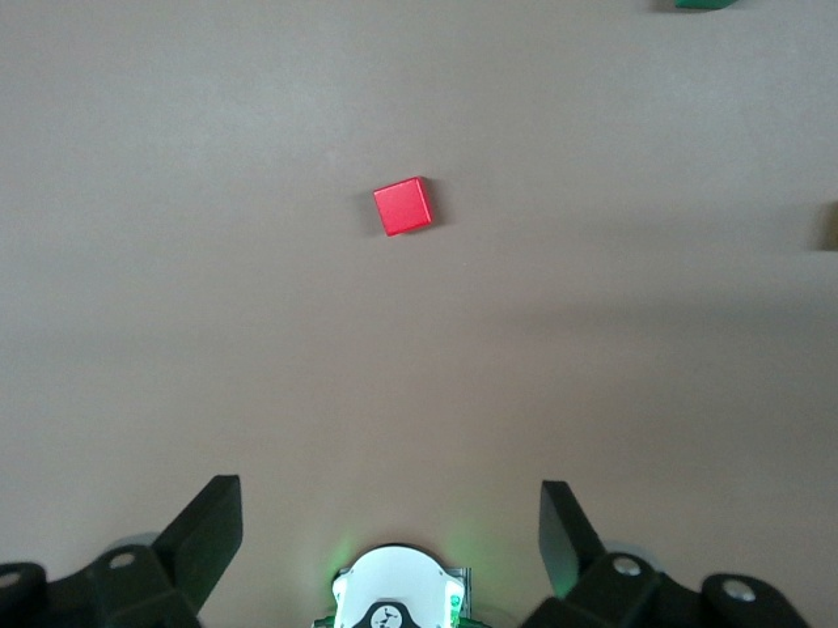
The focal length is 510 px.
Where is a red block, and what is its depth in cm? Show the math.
Pixel: (402, 202)
Endpoints: (379, 214), (427, 199)
Size in pixels = sqrt((427 - 379)^2 + (214 - 199)^2) = 50 px
Actual size ≈ 5.2 cm
Depth = focal length * actual size / size in pixels = 510 * 5.2 / 50 = 53.0 cm
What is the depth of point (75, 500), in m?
0.732
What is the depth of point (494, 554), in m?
0.713
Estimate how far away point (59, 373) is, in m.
0.668
